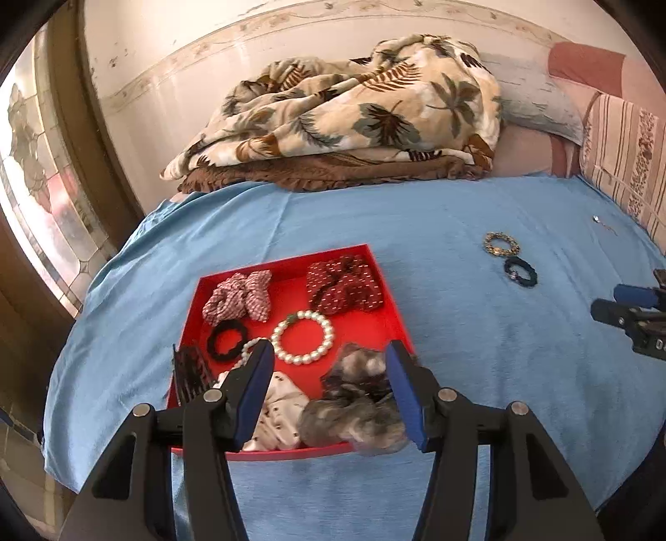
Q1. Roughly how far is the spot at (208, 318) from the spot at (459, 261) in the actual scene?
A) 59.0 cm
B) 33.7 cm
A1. B

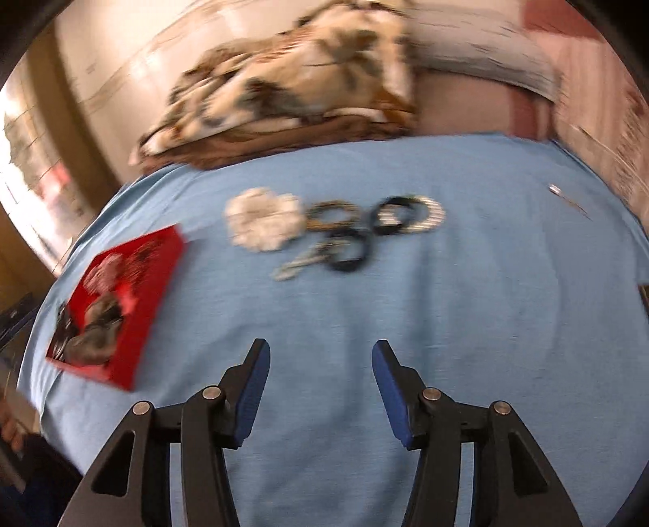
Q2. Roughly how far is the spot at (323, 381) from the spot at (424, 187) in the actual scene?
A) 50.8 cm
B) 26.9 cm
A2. B

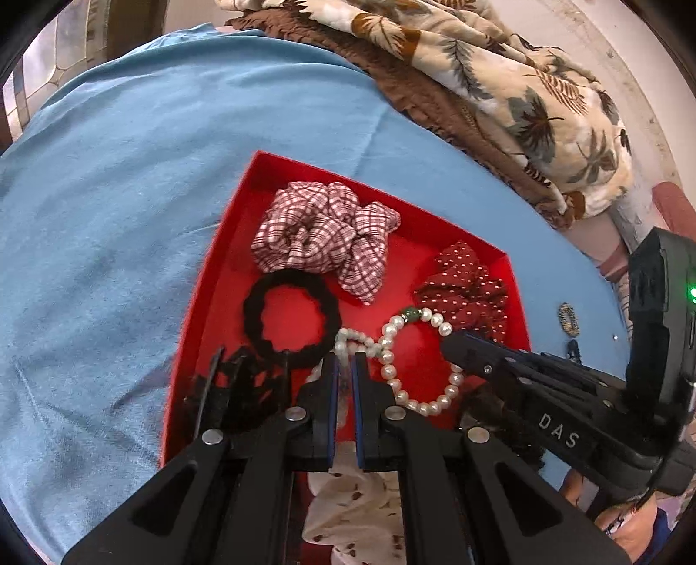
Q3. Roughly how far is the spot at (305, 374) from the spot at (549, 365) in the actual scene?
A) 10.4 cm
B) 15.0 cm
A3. B

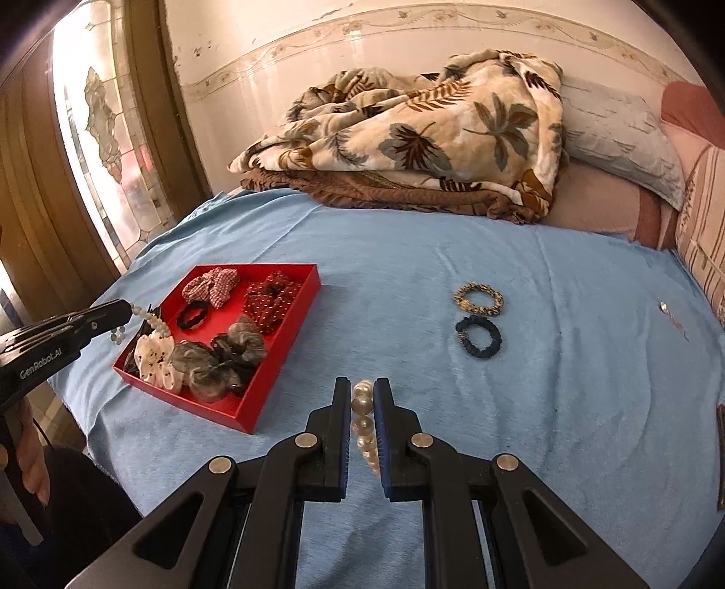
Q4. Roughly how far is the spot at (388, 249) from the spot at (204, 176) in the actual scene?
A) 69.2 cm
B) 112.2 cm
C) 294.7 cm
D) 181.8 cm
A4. B

